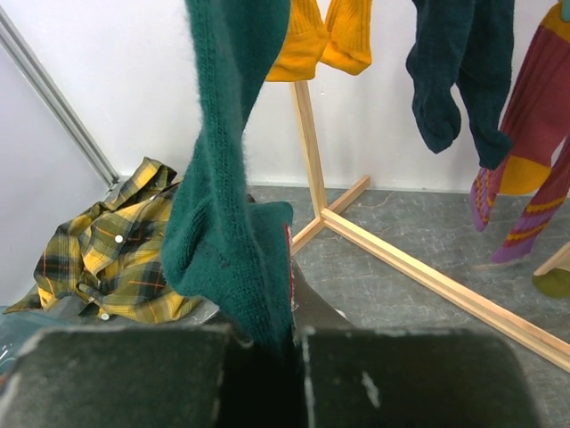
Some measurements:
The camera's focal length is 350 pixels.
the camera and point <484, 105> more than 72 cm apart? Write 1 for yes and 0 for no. 0
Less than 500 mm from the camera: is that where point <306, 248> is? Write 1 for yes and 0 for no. 0
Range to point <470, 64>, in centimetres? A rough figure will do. about 29 cm
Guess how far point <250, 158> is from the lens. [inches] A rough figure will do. about 30 in
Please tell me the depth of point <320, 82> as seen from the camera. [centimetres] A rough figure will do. about 59 cm
